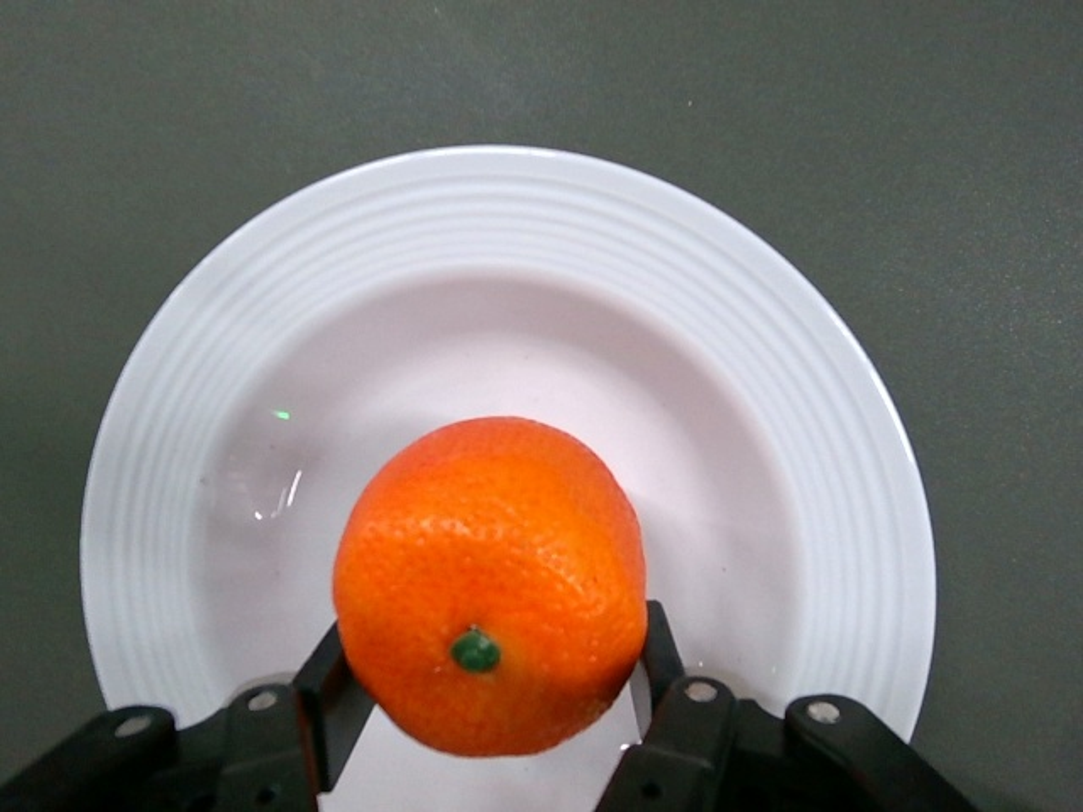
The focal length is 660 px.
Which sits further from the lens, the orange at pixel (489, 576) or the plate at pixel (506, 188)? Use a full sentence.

Checking the plate at pixel (506, 188) against the orange at pixel (489, 576), the farther from the camera turns out to be the plate.

